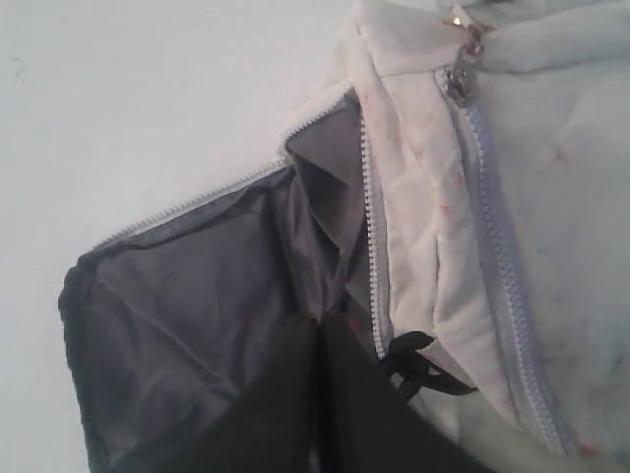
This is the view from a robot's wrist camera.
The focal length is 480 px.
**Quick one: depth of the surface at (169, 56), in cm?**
Roughly 37 cm from the viewpoint.

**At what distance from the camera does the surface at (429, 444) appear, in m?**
About 0.07 m.

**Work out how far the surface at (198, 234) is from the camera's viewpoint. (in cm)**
It's roughly 32 cm from the lens.

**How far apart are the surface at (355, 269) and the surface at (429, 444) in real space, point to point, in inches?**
Close to 8 in.

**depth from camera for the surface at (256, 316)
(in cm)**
Depth: 31 cm.

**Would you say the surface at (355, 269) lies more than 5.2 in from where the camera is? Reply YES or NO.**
YES

